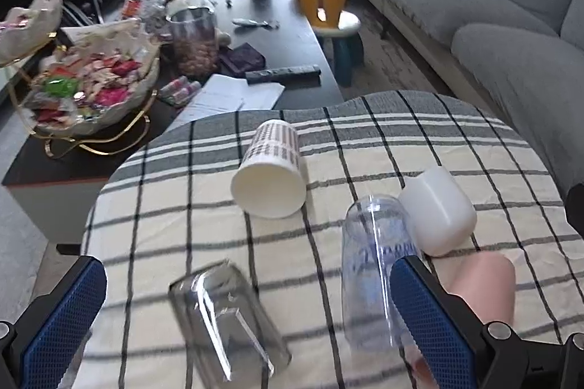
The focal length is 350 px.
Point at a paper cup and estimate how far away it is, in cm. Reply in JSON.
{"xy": [271, 172], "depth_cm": 32.5}
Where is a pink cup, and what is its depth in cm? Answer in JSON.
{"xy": [484, 291], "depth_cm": 20.9}
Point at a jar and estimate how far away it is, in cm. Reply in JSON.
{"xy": [192, 40], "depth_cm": 72.7}
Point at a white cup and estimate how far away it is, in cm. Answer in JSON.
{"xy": [440, 209], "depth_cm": 28.1}
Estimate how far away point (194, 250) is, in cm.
34.4
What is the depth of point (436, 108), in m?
0.462
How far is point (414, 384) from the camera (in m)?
0.218
